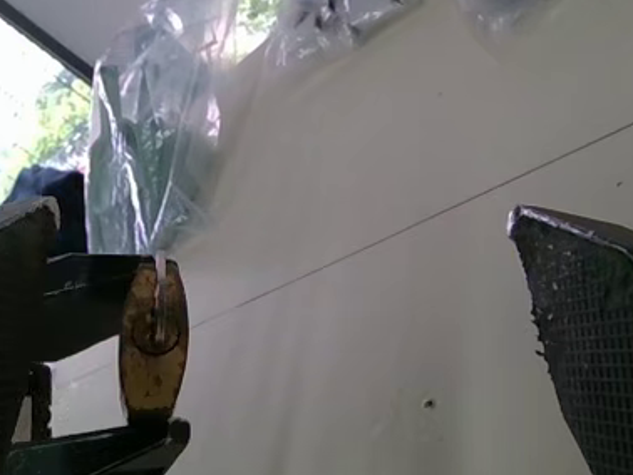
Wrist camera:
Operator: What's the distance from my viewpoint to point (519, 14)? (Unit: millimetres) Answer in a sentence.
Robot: The distance between the lens and point (519, 14) is 330 mm.
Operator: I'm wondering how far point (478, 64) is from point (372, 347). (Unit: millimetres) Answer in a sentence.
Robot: The actual distance between point (372, 347) and point (478, 64) is close to 153 mm.
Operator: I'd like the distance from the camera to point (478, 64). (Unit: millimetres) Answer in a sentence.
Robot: In this image, the depth of point (478, 64) is roughly 338 mm.
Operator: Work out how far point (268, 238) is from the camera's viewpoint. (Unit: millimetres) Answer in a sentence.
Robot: From where the picture was taken, point (268, 238) is about 434 mm away.
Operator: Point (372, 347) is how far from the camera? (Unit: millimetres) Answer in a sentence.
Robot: Point (372, 347) lies at roughly 285 mm from the camera.
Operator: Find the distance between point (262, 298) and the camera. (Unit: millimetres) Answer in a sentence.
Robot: The camera depth at point (262, 298) is 390 mm.
